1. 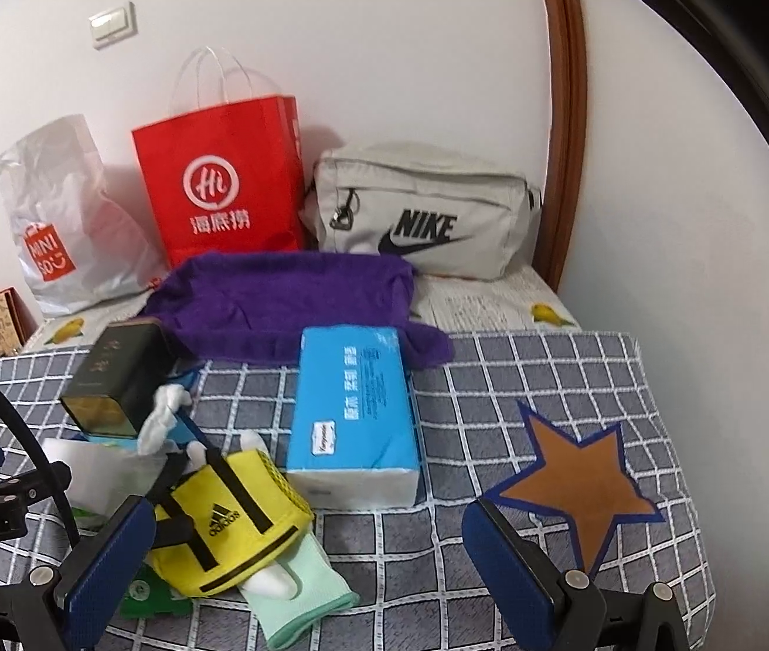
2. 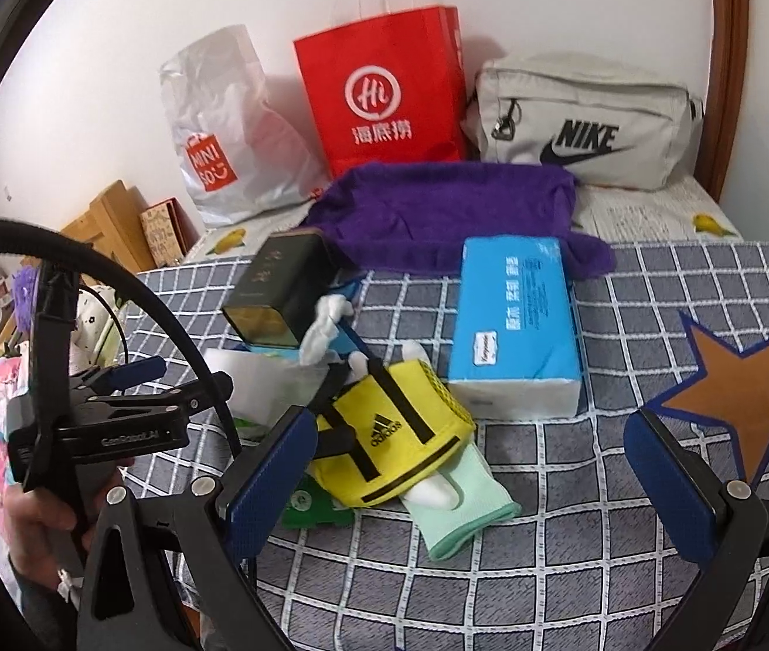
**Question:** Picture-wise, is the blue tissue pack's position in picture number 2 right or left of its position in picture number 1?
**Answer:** right

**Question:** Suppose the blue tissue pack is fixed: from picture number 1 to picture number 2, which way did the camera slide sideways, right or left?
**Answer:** left

